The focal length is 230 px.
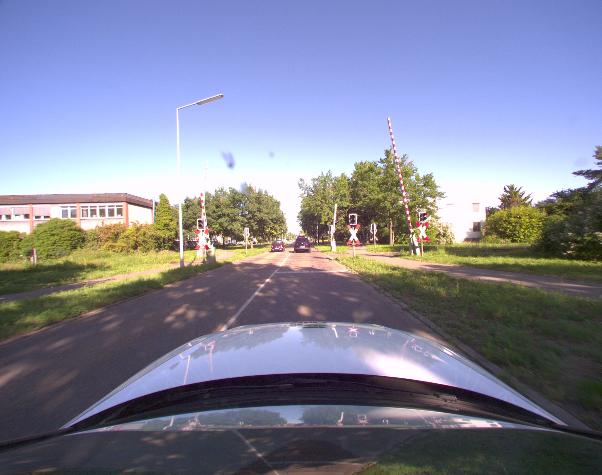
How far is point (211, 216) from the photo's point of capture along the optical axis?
3645 centimetres

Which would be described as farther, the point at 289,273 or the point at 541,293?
the point at 289,273

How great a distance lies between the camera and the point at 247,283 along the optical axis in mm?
7747

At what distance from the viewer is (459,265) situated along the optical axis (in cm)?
998

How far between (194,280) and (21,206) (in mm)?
40802

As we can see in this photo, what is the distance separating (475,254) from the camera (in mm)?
13814

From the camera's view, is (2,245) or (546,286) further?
(2,245)

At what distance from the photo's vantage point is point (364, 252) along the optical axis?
21207 millimetres

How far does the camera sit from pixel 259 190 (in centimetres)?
3527

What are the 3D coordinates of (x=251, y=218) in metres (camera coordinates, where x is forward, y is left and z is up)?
(33.80, 8.09, 2.69)

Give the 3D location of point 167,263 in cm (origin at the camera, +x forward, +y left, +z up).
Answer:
(1618, 989, -192)

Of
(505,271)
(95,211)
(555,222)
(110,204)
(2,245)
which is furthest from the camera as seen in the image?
(95,211)

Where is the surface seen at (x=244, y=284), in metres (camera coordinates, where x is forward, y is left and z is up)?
(7.43, 2.01, -1.59)

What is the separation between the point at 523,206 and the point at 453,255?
3575 cm

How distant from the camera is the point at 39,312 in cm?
477

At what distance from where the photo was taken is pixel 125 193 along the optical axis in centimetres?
3197

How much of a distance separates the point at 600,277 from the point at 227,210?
115ft

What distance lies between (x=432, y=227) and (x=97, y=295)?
3713cm

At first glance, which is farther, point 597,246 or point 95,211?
point 95,211

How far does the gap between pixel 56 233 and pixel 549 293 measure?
33031 millimetres

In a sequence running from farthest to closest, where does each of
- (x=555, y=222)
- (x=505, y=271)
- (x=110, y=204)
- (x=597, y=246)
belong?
(x=110, y=204) > (x=555, y=222) > (x=597, y=246) > (x=505, y=271)

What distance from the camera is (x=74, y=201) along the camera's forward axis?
101ft

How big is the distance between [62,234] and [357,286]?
2898 centimetres
